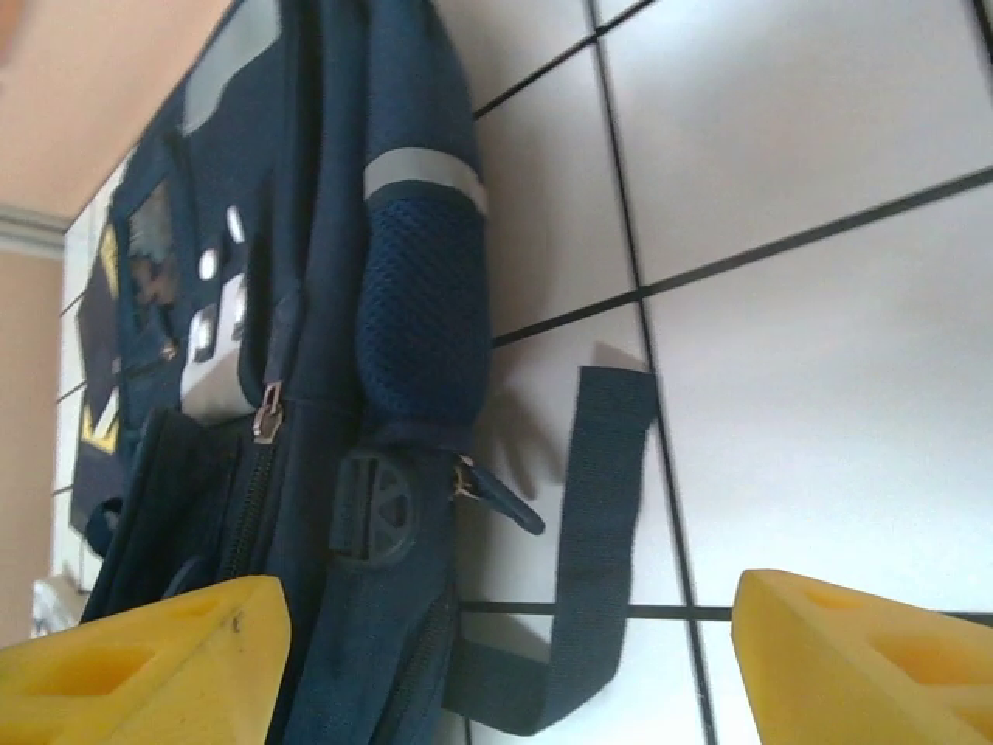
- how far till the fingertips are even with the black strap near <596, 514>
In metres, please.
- 0.089 m
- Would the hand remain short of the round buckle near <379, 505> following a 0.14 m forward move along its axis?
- Nope
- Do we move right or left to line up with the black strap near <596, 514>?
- Right
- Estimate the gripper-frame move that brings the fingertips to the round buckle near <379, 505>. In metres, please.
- Left by 0.036 m, down by 0.040 m and forward by 0.075 m
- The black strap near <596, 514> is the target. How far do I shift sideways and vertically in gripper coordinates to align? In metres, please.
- Right by 0.030 m and down by 0.055 m
